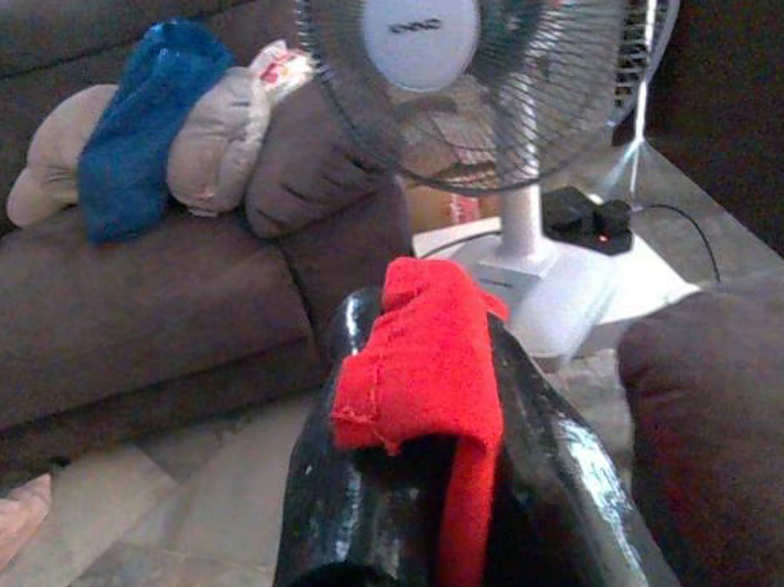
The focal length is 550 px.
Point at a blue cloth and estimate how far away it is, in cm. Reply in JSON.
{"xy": [178, 61], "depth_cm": 85.4}
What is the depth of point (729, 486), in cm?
30.1
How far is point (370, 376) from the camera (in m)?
0.061
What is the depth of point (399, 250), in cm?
91.6
